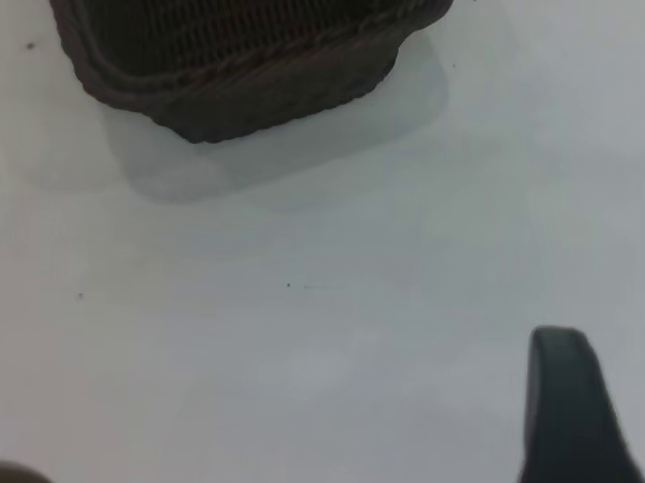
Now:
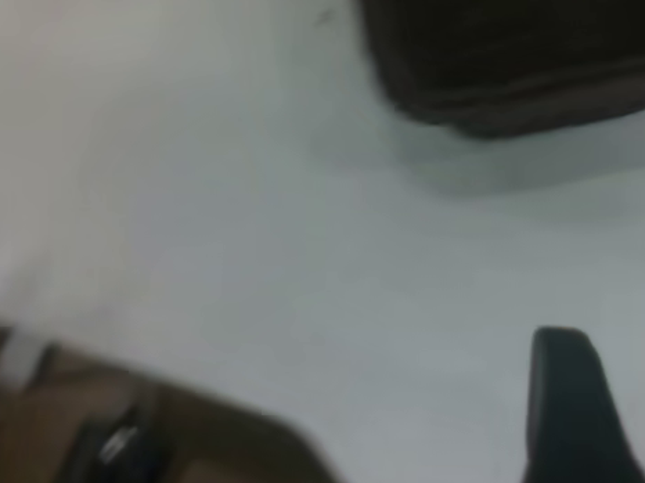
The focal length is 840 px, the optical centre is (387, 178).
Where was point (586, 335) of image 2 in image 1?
[331, 310]
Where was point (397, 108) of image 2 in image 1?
[99, 97]
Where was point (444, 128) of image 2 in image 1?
[170, 136]
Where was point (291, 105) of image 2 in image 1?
out of view
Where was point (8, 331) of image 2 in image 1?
out of view
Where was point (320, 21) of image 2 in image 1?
[25, 48]
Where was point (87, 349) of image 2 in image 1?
out of view
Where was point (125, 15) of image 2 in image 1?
out of view
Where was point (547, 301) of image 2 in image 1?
[290, 285]
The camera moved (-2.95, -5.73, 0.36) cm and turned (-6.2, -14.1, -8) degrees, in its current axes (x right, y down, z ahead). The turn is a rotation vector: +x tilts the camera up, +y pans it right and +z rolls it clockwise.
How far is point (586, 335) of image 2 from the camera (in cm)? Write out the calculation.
Same point in image 1: (331, 310)
Lens distortion: small
Without the rotation = (331, 310) rotated by (6.2, 14.1, 8) degrees = (527, 224)
Parallax in y = 224 - 335 = -111 px
Pixels from centre = 224 - 178 = 46 px
Depth = (focal length * move down - pixels from centre * move ahead) / parallax = (840 * (-5.73) - 46 * 0.36) / (-111) = (-4813.2 - 16.56) / (-111) = -4829.76 / (-111) = 43.5 cm
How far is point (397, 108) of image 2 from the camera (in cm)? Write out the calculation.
Same point in image 1: (99, 97)
Lens distortion: small
Without the rotation = (99, 97) rotated by (6.2, 14.1, 8) degrees = (332, -14)
Parallax in y = -14 - 108 = -122 px
Pixels from centre = -14 - 178 = -192 px
Depth = (focal length * move down - pixels from centre * move ahead) / parallax = (840 * (-5.73) - (-192) * 0.36) / (-122) = (-4813.2 - (-69.12)) / (-122) = -4744.08 / (-122) = 38.9 cm
